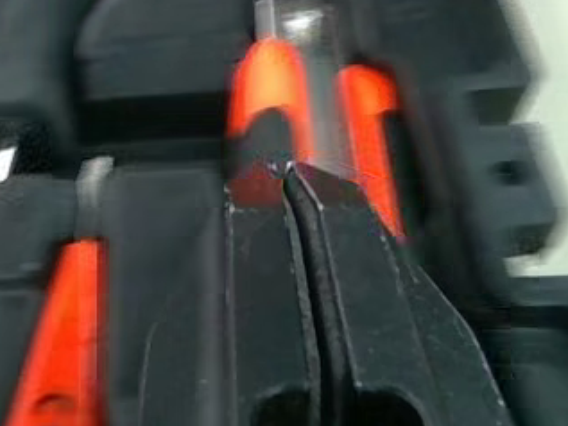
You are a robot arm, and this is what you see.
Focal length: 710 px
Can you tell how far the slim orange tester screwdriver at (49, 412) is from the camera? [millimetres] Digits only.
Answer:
83
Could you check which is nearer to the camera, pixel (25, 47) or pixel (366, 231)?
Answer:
pixel (366, 231)
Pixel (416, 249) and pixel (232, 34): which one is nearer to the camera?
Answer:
pixel (416, 249)
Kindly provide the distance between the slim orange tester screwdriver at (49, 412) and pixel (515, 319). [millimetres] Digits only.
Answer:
58
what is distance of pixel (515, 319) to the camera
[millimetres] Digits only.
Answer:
92
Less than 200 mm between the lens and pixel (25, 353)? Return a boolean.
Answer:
true
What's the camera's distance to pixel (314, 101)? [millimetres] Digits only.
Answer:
126
